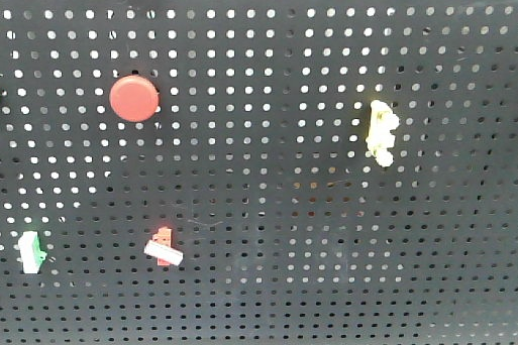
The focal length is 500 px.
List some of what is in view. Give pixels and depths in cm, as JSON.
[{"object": "black perforated pegboard panel", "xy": [131, 145], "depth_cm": 44.0}]
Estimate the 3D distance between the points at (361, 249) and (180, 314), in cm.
20.1
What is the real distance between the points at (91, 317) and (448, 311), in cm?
38.4
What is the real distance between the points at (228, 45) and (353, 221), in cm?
20.9
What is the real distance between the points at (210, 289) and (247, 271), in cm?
4.4
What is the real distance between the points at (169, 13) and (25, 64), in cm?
12.6
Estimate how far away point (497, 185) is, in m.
0.469
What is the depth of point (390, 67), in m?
0.417
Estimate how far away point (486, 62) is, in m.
0.417
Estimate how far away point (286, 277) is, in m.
0.508
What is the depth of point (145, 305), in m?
0.523
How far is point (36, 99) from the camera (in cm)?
42.1
